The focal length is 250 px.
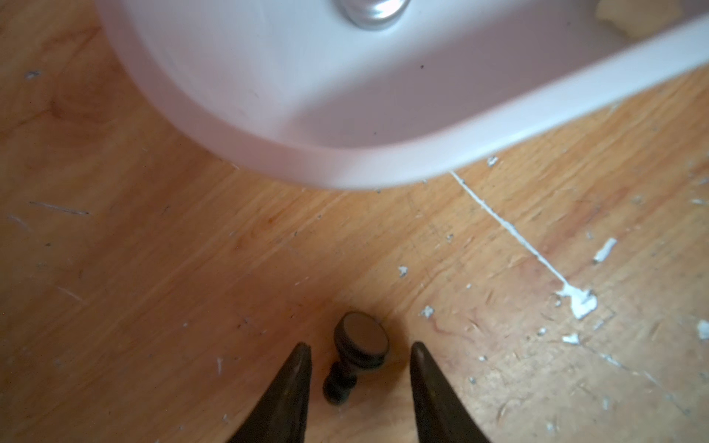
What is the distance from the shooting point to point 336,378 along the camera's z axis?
97 mm

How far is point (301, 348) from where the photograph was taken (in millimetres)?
88

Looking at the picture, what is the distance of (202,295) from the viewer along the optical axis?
0.364 feet

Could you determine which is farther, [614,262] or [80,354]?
[80,354]

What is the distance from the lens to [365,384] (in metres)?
0.102

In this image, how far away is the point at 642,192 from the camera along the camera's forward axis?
0.308ft

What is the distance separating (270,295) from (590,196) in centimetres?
13.4

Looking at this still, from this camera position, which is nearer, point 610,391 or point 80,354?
point 610,391

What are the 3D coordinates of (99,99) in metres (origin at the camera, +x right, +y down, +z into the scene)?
(-0.124, -0.051, 0.118)

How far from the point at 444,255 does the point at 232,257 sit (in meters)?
0.091

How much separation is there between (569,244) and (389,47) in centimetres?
10.2

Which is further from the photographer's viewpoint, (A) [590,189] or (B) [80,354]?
(B) [80,354]

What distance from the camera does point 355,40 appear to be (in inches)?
4.05

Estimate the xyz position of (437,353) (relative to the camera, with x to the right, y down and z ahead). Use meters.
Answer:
(0.031, 0.052, 0.100)

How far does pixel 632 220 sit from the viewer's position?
9.4 cm

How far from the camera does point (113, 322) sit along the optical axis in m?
0.115

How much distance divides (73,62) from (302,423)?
0.605 ft

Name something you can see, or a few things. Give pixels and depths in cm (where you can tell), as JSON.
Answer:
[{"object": "desk", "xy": [154, 250], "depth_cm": 11.4}, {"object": "white box", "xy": [346, 168]}, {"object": "black pawn", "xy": [357, 357], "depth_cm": 8.5}]
